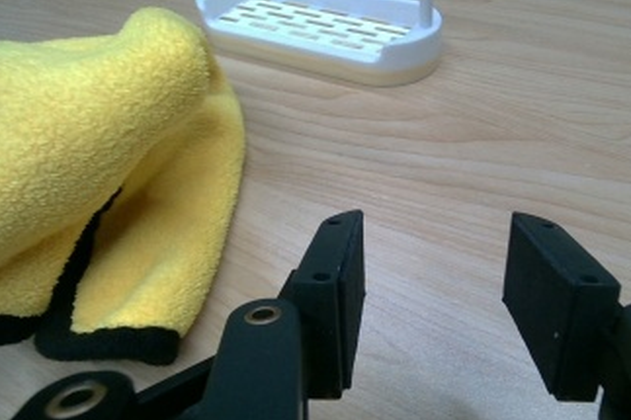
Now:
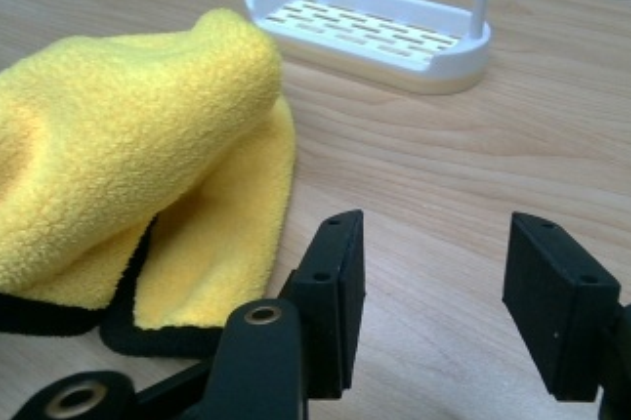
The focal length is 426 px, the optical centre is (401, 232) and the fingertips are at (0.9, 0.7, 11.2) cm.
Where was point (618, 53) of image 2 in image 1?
[572, 36]
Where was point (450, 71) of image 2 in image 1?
[403, 61]
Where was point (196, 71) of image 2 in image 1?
[113, 69]
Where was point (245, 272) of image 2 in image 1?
[185, 271]
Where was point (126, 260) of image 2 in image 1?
[60, 265]
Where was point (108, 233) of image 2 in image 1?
[32, 238]
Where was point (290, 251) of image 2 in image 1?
[238, 248]
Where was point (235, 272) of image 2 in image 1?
[175, 271]
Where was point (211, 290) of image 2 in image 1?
[148, 291]
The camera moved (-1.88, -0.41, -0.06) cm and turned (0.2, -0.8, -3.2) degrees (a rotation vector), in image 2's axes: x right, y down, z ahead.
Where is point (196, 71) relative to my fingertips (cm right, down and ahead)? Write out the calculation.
In image 1: (113, 69)
Lens distortion: small
Without the rotation = (113, 69) rotated by (-0.2, 0.8, 3.2) degrees = (131, 57)
Shift in x = 131 - 196 = -65 px
Pixels from centre = 131 - 401 = -270 px
Depth = (focal length * move right - pixels from centre * move ahead) / shift = (426 * (-1.88) - (-270) * (-0.06)) / (-65) = (-800.88 - 16.2) / (-65) = -817.08 / (-65) = 12.6 cm
Right of the camera = (x - centre x) * depth / focal length = (196 - 401) * 12.6 / 426 = -6.1 cm
Down from the camera = (y - centre y) * depth / focal length = (71 - 232) * 12.6 / 426 = -4.8 cm
From the fingertips = (right, down, depth) - fingertips = (-6.1, -4.8, 12.6) - (0.9, 0.7, 11.2) = (-7.0, -5.5, 1.4) cm
Between the fingers? no
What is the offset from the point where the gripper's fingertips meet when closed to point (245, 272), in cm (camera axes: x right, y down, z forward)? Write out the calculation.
In image 1: (185, 271)
Lens distortion: small
Without the rotation = (185, 271) rotated by (-0.2, 0.8, 3.2) degrees = (191, 260)
Shift in x = 191 - 245 = -54 px
Pixels from centre = 191 - 401 = -210 px
Depth = (focal length * move right - pixels from centre * move ahead) / shift = (426 * (-1.88) - (-210) * (-0.06)) / (-54) = (-800.88 - 12.6) / (-54) = -813.48 / (-54) = 15.1 cm
Right of the camera = (x - centre x) * depth / focal length = (245 - 401) * 15.1 / 426 = -5.5 cm
Down from the camera = (y - centre y) * depth / focal length = (272 - 232) * 15.1 / 426 = 1.4 cm
From the fingertips = (right, down, depth) - fingertips = (-5.5, 1.4, 15.1) - (0.9, 0.7, 11.2) = (-6.4, 0.7, 3.9) cm
Between the fingers? no
